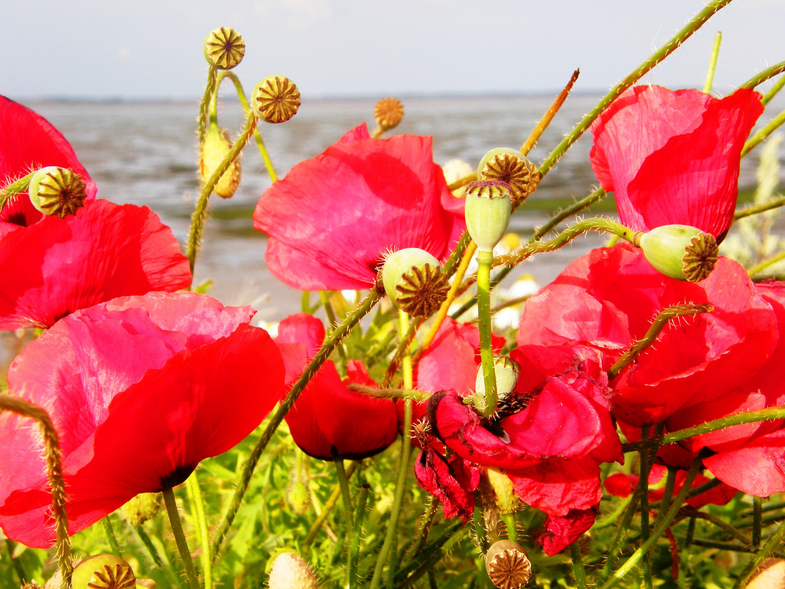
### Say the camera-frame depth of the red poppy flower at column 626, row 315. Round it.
31 centimeters.

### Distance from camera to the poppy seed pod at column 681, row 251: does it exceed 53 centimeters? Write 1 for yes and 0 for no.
0

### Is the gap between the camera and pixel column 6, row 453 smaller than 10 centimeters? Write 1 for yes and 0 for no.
0

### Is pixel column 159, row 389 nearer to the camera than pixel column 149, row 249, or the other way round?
Pixel column 159, row 389.

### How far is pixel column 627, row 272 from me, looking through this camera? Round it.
31 centimeters.

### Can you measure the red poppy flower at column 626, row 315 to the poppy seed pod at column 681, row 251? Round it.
5 centimeters.

